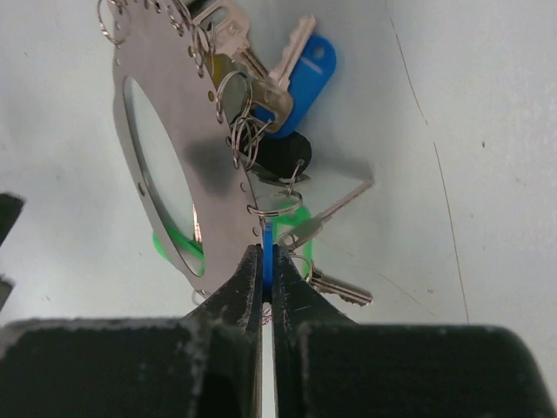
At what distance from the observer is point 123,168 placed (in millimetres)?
239

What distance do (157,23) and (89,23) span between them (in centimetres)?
8.7

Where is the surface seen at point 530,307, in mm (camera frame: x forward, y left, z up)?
(164, -110, -43)

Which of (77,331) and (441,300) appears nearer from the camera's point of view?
(77,331)

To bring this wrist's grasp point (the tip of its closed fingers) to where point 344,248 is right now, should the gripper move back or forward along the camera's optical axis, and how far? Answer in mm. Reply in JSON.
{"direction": "forward", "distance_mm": 43}

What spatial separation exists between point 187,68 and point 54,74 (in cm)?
14.0

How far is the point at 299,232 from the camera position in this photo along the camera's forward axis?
178 mm

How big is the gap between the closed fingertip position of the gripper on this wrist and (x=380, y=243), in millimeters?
63

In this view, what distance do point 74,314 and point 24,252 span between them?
0.070 metres

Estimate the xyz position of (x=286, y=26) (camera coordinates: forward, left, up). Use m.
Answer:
(0.169, -0.004, 0.082)

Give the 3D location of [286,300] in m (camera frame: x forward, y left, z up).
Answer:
(0.088, -0.002, -0.022)

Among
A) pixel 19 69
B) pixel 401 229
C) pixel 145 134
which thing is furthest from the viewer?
pixel 19 69

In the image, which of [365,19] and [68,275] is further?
[68,275]

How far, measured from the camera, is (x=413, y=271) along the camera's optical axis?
18.1 centimetres

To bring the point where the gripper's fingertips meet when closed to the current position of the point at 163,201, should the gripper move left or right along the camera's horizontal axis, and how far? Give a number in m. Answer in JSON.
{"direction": "left", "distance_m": 0.069}

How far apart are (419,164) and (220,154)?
0.282 feet

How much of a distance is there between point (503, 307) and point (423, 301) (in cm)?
3.4

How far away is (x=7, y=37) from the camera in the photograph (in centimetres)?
24.6

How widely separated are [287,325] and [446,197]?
0.391 feet

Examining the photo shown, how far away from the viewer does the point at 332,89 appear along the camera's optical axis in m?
0.169

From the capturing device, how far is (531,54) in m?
0.136

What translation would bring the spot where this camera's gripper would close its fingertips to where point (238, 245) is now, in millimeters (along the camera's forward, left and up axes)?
(21, 15, 1)

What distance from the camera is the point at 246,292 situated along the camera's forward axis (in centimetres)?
9.4

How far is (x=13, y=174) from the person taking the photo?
292 millimetres

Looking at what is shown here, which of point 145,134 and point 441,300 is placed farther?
point 145,134

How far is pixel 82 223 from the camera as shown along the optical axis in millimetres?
274

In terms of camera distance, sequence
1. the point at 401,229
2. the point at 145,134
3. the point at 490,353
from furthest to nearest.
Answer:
the point at 145,134 → the point at 401,229 → the point at 490,353
